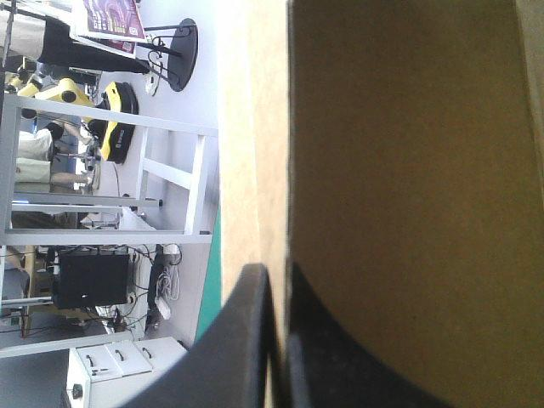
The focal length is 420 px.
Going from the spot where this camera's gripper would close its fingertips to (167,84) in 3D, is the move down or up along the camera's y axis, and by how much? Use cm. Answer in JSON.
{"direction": "up", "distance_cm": 74.0}

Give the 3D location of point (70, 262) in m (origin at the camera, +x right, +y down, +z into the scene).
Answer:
(-1.161, 0.464, 2.477)

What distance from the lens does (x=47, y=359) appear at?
296.0 centimetres

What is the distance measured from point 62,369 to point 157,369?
1.37m

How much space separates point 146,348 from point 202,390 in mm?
2449

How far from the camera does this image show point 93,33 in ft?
9.13

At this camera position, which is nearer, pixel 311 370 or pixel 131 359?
pixel 311 370

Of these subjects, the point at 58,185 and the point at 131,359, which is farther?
the point at 58,185

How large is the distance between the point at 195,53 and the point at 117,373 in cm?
184.3

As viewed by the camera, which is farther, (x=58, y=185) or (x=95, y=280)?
(x=58, y=185)

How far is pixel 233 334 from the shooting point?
8.1 centimetres

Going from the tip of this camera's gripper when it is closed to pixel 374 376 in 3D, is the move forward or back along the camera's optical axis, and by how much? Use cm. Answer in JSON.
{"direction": "back", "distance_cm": 5.4}

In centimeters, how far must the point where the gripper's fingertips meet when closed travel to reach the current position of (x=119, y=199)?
308.1

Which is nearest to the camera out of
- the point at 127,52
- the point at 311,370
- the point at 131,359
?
the point at 311,370

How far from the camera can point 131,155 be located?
3494 mm

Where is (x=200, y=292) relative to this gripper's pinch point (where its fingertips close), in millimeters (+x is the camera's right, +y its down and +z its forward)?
(-379, 573, 2195)

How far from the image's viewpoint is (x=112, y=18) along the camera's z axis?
9.498 feet

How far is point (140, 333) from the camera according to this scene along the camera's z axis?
270.8cm

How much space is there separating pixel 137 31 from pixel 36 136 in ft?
5.27

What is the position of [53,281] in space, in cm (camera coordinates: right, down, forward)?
(-125.3, 57.7, 247.6)

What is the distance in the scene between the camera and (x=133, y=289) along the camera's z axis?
2.77 m

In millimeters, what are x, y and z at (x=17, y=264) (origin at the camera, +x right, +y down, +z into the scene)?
(-1829, 596, 3091)

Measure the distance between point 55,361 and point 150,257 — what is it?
111.4cm

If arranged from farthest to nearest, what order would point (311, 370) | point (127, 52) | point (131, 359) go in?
point (127, 52) → point (131, 359) → point (311, 370)

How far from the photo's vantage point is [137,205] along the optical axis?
3.04 m

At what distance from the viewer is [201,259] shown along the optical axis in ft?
7.66

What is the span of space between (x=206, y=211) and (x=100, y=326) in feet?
5.00
